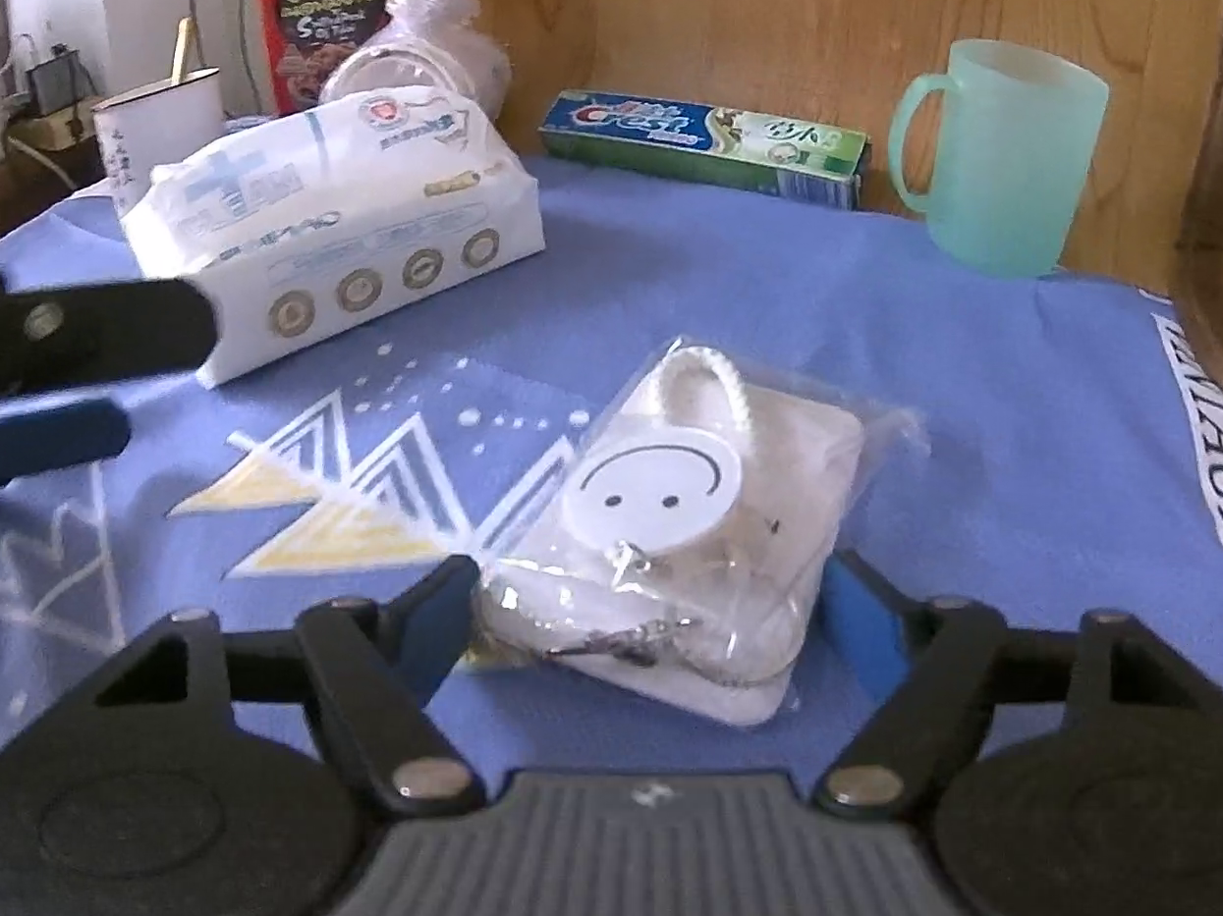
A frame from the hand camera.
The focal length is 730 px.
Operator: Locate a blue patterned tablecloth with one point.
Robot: (1013,395)
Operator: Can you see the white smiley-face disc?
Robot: yes
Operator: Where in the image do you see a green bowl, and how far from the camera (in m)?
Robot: no green bowl in view
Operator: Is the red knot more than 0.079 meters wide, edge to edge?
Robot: no red knot visible
